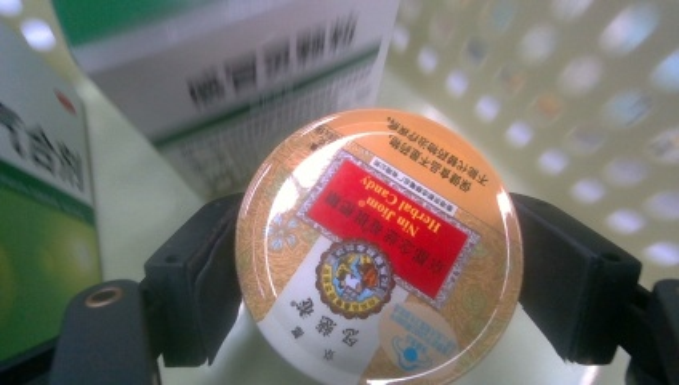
Of the point at [76, 122] and the point at [506, 257], the one in front from the camera's view is the point at [506, 257].
From the lens, the point at [170, 318] is about 6.3 centimetres away.
As far as I can tell, the point at [249, 230] is 7.1 centimetres from the camera.
Of the point at [481, 101] and the point at [575, 305], the lower depth value goes to the point at [575, 305].
The direct distance between the point at [481, 101] and the point at [575, 305] works out to 8.4 centimetres.
